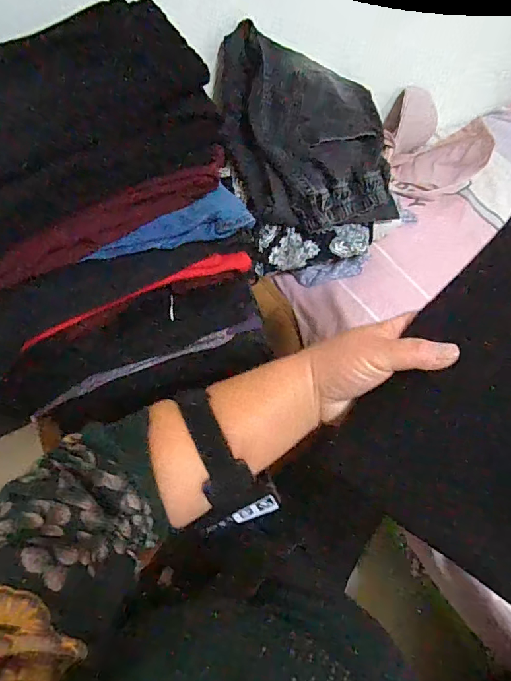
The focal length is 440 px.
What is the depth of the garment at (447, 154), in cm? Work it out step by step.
Edges: (423, 89), (423, 200)
Actual size ≈ 22.1 cm
Size in pixels = 200 − 89 = 111 px
Depth = focal length × actual size ÷ size in pixels = 440 × 22.1 ÷ 111 = 87.6 cm
